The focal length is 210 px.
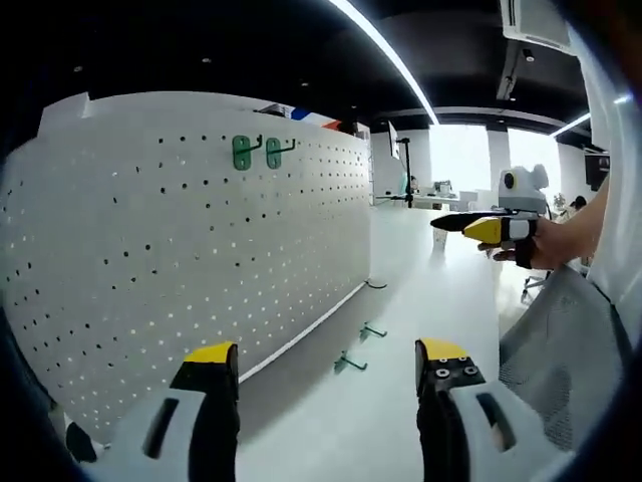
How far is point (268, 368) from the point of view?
29.2cm

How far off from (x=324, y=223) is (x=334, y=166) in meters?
0.11

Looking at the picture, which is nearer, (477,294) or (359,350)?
(359,350)

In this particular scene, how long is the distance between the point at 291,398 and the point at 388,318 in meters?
0.25

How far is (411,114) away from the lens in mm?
4158

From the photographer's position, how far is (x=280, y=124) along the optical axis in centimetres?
26.3

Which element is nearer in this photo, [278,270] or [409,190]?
[278,270]

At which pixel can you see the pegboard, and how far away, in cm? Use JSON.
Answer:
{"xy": [191, 262], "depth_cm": 19.7}

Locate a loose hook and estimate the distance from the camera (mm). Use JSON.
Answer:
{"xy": [350, 363], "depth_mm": 293}

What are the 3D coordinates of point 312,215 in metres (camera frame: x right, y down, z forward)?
(-0.020, -0.050, 0.350)

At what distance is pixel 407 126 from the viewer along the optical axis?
4696 millimetres

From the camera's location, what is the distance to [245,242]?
254 mm

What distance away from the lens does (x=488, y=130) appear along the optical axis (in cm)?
355.1

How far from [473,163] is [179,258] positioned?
5837 mm

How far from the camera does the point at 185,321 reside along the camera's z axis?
0.19 m

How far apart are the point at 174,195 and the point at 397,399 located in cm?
36.3

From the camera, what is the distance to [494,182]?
3.84 metres

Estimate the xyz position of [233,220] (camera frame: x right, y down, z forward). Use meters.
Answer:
(-0.108, -0.030, 0.235)

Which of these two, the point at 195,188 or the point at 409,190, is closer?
the point at 195,188
